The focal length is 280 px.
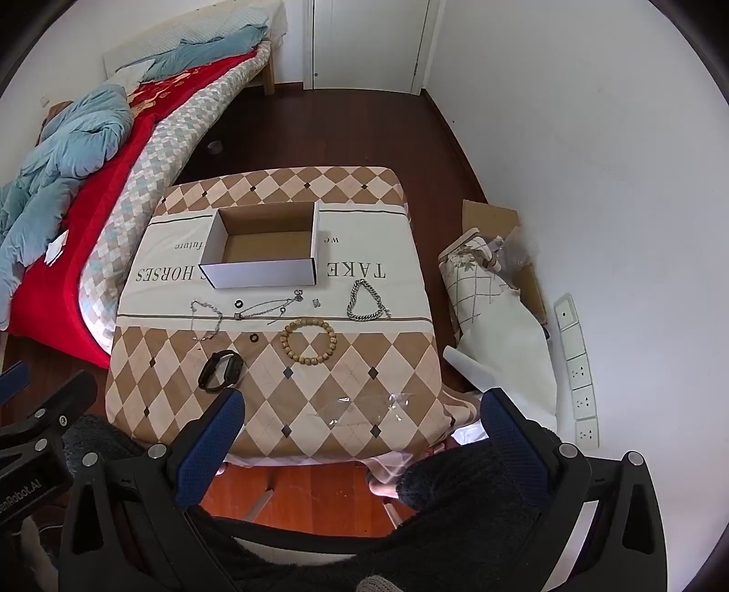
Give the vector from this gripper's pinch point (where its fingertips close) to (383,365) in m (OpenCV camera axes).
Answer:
(0.030, 0.044, 0.272)

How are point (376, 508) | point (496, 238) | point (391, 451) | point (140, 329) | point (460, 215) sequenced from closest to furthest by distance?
point (391, 451) → point (140, 329) → point (376, 508) → point (496, 238) → point (460, 215)

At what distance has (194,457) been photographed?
2.62 inches

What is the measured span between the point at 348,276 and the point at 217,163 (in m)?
1.335

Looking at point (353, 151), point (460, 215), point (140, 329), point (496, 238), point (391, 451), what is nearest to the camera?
point (391, 451)

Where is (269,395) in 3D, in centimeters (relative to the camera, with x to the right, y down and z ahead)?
(-13.1, 12.1, 36.9)

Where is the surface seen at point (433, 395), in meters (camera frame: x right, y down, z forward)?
(0.103, 0.125, 0.385)

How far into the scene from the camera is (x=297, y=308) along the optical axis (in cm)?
42.9

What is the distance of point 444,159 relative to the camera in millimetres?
1384

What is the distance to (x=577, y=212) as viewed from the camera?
59.6 centimetres

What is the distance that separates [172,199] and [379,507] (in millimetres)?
982

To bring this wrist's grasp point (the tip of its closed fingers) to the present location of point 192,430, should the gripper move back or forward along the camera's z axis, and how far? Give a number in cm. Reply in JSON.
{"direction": "back", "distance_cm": 5.4}

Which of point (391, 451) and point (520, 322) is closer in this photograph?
point (391, 451)

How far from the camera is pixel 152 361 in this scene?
366mm

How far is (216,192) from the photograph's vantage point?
530mm

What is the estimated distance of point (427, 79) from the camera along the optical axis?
165.4 cm

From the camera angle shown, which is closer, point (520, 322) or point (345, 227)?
point (345, 227)

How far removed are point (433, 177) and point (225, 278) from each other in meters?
1.233

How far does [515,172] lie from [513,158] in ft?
0.204

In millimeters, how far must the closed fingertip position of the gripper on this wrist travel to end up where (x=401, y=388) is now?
276

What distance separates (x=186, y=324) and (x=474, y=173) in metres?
1.379

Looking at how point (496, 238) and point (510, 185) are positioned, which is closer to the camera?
point (496, 238)

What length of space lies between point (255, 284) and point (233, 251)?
0.315 feet

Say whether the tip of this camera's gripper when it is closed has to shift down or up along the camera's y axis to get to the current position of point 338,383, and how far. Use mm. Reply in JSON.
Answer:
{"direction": "down", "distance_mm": 67}

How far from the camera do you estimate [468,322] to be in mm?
739

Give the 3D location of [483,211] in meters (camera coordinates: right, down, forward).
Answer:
(0.411, -0.335, 0.852)

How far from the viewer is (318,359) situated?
391 millimetres
